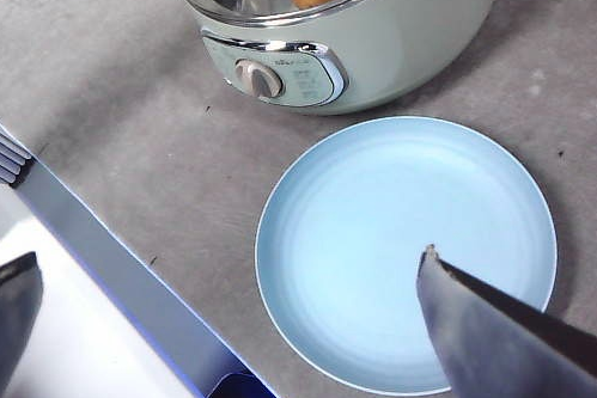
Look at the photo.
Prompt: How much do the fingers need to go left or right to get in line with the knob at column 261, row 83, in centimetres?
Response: Right by 2.3cm

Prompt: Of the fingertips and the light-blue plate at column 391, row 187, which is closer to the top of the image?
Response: The light-blue plate at column 391, row 187

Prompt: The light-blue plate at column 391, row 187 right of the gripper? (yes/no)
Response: Yes

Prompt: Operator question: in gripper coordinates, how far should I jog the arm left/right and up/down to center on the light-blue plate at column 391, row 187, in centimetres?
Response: Right by 12.3cm; down by 9.5cm

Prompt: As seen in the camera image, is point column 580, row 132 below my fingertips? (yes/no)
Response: No

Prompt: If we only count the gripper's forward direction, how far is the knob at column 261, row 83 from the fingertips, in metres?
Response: Around 0.292m

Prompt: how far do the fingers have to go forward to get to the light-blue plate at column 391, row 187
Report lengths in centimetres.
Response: Around 26.2cm

